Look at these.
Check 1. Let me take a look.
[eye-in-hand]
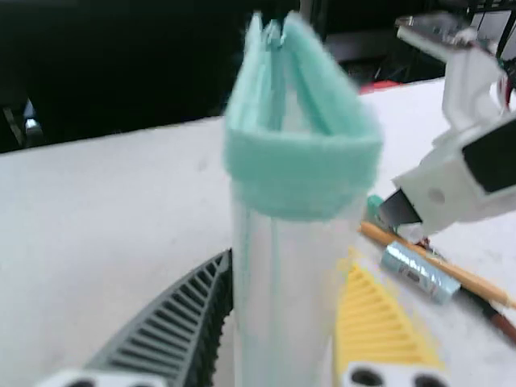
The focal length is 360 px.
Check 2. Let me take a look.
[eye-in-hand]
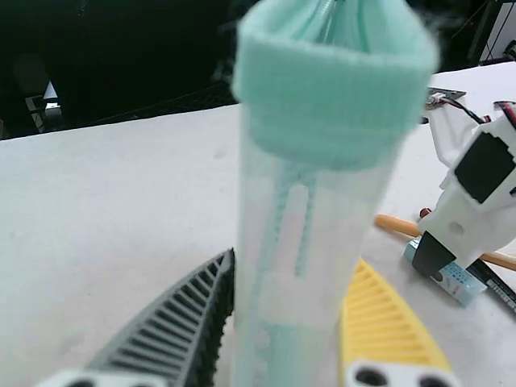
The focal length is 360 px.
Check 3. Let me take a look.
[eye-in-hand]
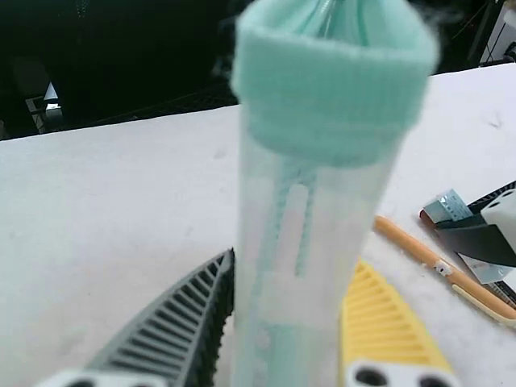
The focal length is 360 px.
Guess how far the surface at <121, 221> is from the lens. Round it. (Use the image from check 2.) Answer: 34 centimetres
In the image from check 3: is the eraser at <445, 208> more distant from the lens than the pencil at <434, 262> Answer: no
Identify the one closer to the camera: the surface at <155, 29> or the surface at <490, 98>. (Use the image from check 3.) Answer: the surface at <490, 98>
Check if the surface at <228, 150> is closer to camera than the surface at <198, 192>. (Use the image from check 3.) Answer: no
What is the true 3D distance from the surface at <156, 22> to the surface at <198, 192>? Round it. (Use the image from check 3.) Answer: 40 centimetres
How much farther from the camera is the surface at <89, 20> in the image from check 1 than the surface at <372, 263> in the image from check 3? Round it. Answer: 26 centimetres
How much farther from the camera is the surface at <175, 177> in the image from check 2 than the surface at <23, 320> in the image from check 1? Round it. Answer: 11 centimetres
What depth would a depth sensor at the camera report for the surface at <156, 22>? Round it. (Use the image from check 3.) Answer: 63 centimetres
